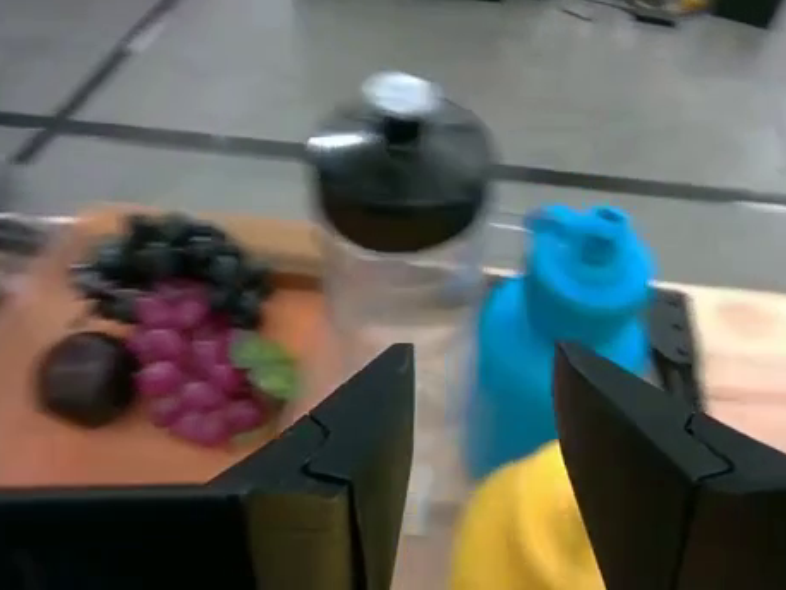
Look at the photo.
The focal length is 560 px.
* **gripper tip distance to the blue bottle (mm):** 92
